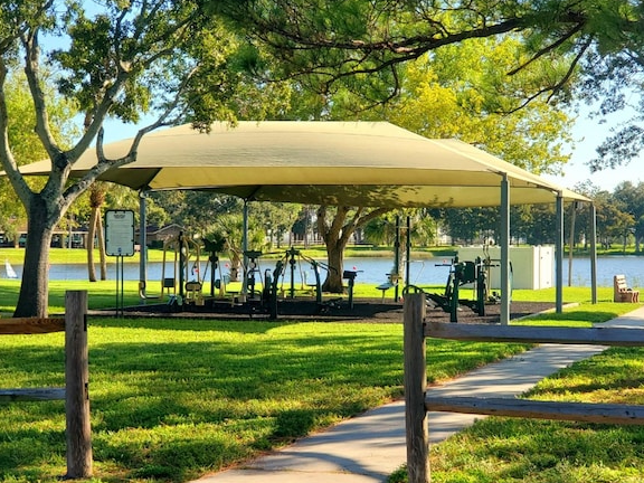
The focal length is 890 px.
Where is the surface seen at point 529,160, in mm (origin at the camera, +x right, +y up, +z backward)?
(5867, 2293, -25083)

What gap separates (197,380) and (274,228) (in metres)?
62.0

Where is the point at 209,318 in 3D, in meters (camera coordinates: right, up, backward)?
(-1.88, -1.28, -14.93)

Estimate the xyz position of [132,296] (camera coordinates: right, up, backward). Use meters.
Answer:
(-4.48, -1.31, -21.14)

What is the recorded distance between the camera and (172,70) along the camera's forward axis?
50.7 feet

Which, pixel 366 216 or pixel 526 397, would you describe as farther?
pixel 366 216

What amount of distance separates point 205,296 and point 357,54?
11998mm

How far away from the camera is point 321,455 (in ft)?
17.7

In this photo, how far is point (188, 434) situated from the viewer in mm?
5904

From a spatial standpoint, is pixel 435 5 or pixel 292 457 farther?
pixel 435 5

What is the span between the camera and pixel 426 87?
2265 centimetres

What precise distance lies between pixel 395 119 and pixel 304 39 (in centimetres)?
1452

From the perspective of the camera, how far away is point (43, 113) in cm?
1496

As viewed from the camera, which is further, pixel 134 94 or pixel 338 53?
pixel 134 94

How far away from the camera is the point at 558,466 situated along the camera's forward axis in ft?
16.6

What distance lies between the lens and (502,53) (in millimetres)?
23279

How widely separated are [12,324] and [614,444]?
3780 millimetres

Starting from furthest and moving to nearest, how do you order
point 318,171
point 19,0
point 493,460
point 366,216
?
point 366,216 > point 318,171 > point 19,0 > point 493,460

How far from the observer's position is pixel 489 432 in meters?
6.02

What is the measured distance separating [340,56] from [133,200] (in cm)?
3473

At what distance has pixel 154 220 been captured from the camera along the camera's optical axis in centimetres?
7095

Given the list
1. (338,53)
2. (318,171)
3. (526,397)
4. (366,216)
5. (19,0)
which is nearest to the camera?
(526,397)

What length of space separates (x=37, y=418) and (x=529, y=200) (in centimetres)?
1521
